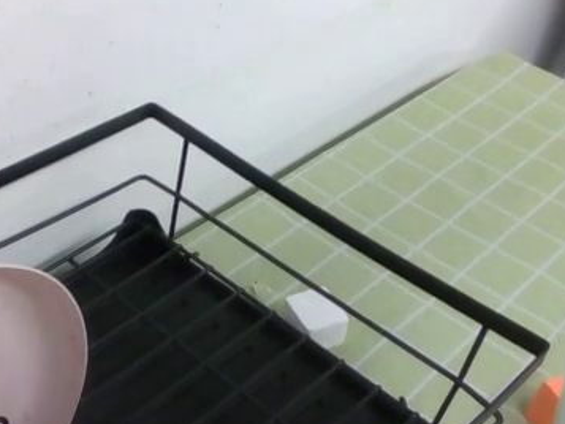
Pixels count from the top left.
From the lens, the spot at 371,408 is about 0.635 meters away.
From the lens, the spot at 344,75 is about 0.875 meters away.
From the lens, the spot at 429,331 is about 0.739 meters away.
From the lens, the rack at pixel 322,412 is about 0.634 meters away.
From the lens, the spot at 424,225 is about 0.840 meters away.
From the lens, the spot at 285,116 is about 0.829 meters away.
